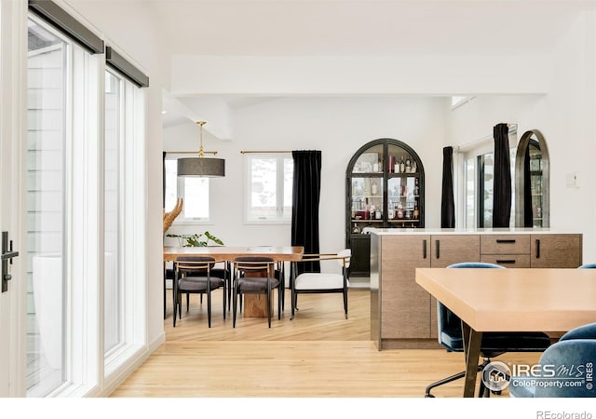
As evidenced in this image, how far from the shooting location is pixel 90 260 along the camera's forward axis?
9.46 feet

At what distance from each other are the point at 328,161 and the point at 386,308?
3927 millimetres

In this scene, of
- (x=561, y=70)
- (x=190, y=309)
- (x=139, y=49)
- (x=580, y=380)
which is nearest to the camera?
(x=580, y=380)

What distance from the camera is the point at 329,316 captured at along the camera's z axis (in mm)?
5570

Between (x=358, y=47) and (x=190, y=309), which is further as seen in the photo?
(x=190, y=309)

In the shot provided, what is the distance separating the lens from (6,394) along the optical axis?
196cm

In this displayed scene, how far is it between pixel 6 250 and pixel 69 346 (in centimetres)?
107

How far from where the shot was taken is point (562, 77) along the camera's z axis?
14.0 ft

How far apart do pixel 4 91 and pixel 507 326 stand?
202 centimetres

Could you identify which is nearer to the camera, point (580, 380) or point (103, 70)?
point (580, 380)

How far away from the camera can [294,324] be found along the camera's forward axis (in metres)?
5.16

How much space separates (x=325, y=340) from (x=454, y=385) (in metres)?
1.46

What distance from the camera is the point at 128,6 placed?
334cm

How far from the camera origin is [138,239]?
3.74 m

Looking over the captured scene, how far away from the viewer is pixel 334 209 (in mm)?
7703

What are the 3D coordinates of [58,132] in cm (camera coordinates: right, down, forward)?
(-129, -41, 270)

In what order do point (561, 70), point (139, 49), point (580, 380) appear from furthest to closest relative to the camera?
point (561, 70) → point (139, 49) → point (580, 380)

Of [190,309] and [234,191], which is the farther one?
[234,191]

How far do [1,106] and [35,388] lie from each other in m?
1.39

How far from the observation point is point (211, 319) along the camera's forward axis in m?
5.39

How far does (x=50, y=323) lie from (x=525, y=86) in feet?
13.9

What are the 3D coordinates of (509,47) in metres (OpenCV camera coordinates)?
(1.86, -1.43, 4.41)

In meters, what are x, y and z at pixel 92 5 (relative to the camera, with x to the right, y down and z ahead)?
(-1.14, -1.14, 2.79)
